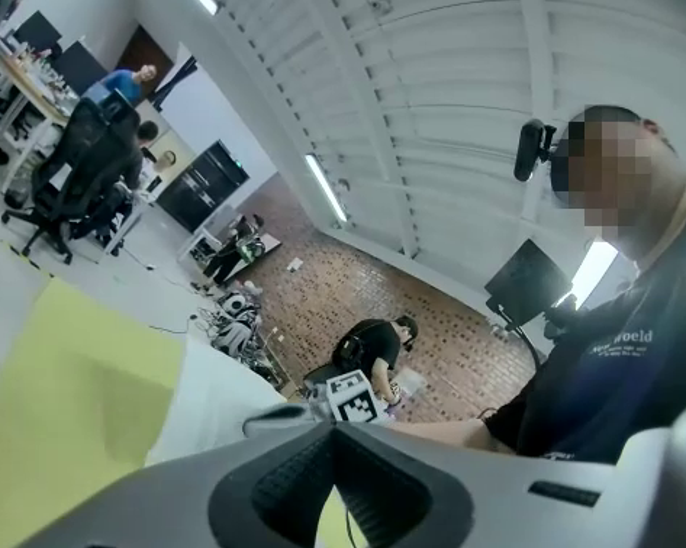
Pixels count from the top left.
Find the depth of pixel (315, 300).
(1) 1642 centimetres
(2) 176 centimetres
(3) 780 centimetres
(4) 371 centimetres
(4)

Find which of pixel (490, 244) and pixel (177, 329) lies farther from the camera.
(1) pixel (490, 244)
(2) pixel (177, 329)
(1)

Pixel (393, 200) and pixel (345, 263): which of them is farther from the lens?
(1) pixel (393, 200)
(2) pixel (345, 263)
(2)

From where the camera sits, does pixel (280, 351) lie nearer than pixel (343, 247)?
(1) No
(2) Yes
(2)

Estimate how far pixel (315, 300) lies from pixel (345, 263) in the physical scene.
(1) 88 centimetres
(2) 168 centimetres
(1)

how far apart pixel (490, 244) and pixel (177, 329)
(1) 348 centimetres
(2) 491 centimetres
(1)

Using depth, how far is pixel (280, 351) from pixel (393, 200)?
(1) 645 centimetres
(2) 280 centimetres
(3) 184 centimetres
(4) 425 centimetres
(2)

